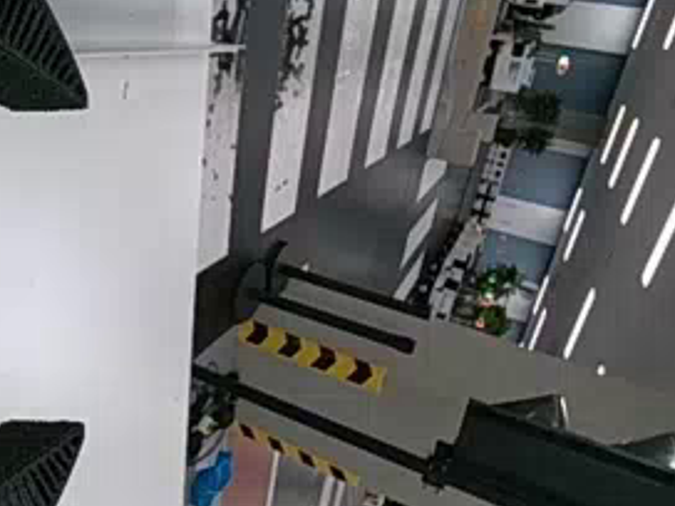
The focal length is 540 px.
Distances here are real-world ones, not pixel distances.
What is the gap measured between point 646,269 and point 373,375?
15.614 feet

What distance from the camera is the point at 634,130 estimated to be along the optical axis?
971.4 cm

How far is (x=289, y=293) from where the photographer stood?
11.028 feet

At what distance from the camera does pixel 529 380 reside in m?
2.823

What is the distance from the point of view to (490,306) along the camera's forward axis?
11.073 meters

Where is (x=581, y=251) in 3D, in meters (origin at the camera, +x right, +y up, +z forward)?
(4.609, 0.018, 10.670)

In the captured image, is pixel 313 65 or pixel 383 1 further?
pixel 383 1

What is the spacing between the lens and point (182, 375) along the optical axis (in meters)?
0.755

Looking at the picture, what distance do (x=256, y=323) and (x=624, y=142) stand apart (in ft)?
31.423

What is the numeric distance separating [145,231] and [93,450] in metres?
0.267

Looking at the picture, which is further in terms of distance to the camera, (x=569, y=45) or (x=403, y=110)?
(x=569, y=45)

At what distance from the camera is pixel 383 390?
8.821 ft

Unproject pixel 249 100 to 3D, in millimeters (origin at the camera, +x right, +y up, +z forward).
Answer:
(-373, 640, 2243)

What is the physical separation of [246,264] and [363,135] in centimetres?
163.9

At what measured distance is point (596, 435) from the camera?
2519 millimetres

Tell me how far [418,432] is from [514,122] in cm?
1333.7

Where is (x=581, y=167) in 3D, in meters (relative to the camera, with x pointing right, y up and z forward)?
(6.215, 2.193, 14.431)

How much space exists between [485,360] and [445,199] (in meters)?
7.211

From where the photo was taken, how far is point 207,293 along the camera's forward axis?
2388mm

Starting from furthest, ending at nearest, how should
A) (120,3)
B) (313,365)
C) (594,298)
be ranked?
(594,298) > (313,365) > (120,3)

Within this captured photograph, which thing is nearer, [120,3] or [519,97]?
[120,3]

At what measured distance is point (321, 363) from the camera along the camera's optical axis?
2674mm

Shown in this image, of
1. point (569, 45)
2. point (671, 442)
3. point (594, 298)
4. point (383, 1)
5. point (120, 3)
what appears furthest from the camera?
point (569, 45)
